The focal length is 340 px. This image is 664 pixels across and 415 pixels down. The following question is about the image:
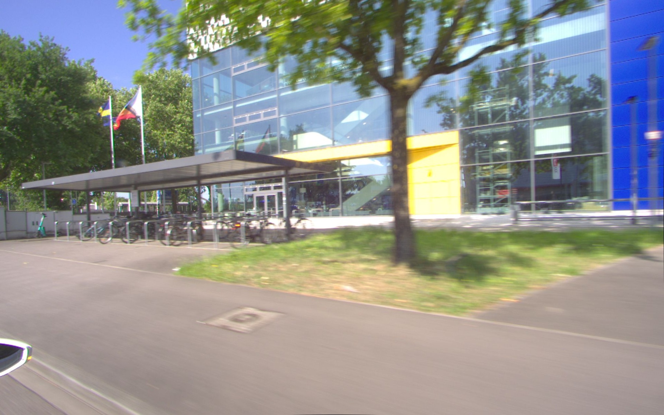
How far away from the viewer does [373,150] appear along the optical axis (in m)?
24.0

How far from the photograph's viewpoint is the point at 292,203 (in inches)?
495

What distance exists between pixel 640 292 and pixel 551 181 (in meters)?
16.5

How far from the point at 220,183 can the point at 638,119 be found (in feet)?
68.0

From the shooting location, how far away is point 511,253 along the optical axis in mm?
7565

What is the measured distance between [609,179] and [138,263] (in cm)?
2139

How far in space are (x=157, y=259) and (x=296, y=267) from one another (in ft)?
13.9

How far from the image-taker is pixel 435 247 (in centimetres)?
875

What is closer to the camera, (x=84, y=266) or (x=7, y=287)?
(x=7, y=287)

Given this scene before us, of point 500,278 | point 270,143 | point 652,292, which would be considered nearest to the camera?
point 652,292

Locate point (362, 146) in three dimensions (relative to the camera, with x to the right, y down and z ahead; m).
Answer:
(2.17, -4.68, 24.39)

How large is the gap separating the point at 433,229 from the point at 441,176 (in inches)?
382

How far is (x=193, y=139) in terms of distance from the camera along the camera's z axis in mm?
45959

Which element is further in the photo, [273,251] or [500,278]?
[273,251]

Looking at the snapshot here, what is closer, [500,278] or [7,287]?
[500,278]

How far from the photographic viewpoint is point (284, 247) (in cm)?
934

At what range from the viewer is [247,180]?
1528cm

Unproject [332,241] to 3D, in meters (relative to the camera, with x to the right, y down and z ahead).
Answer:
(0.01, 0.83, 10.45)

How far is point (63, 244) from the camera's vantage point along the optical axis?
43.5 ft

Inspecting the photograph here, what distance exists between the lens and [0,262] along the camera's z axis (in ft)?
31.1

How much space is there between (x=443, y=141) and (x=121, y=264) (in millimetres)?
18846

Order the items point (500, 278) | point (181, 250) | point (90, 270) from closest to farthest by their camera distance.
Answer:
1. point (500, 278)
2. point (90, 270)
3. point (181, 250)

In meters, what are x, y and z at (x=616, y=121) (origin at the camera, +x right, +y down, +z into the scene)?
(14.47, -4.53, 17.31)
